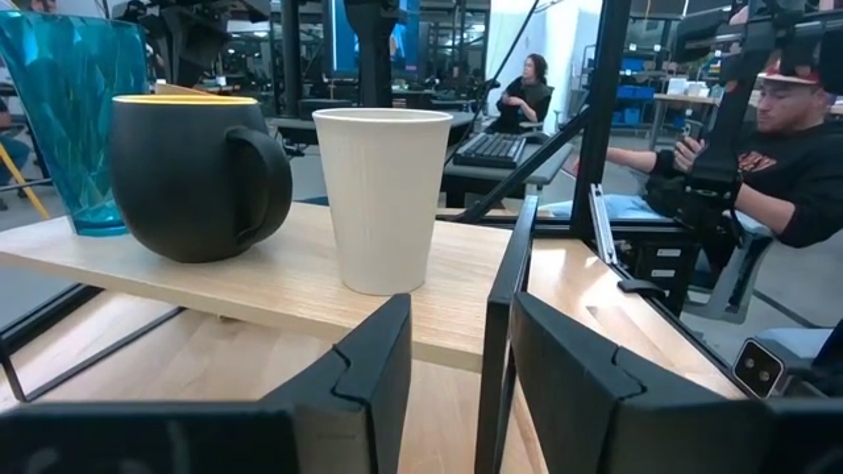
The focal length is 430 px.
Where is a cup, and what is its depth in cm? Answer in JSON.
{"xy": [382, 144], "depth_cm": 21.9}
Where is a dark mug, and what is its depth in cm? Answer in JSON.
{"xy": [200, 165], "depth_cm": 25.1}
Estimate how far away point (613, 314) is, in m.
0.548
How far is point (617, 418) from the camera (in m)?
0.059
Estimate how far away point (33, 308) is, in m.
0.481
